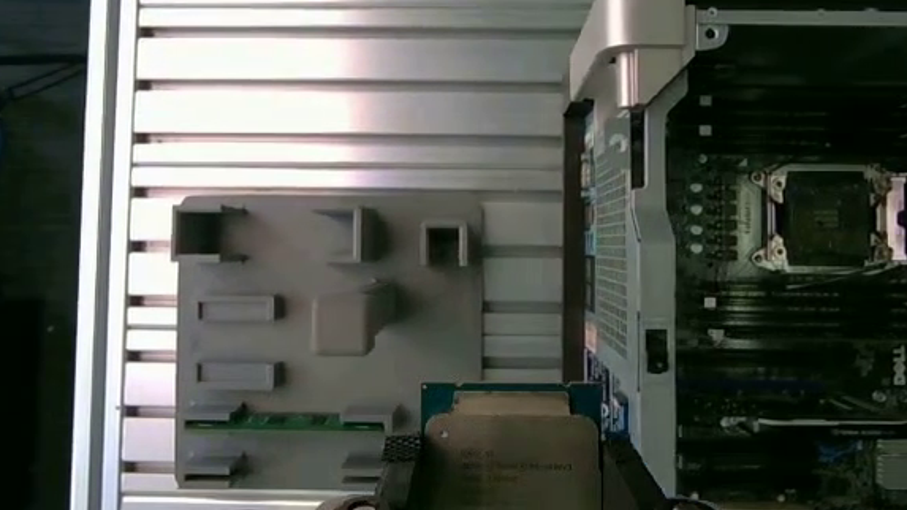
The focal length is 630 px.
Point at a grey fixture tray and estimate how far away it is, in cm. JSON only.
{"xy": [326, 336], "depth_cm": 30.6}
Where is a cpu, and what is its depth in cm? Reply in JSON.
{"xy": [508, 485], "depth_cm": 15.1}
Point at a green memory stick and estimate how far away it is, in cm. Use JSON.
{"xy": [288, 423], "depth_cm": 42.5}
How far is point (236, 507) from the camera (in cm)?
44.0
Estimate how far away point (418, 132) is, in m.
0.46
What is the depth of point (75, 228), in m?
1.30
